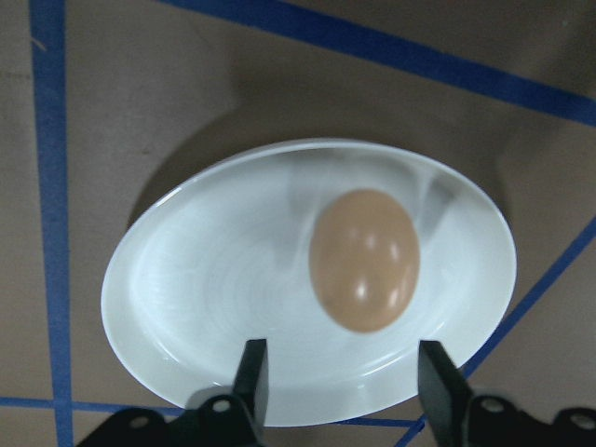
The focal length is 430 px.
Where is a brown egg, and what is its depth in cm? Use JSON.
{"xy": [364, 261], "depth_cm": 18.3}
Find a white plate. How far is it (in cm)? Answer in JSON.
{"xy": [204, 307], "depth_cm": 21.0}
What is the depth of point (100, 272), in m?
0.196
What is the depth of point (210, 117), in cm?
15.7
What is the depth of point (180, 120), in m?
0.157
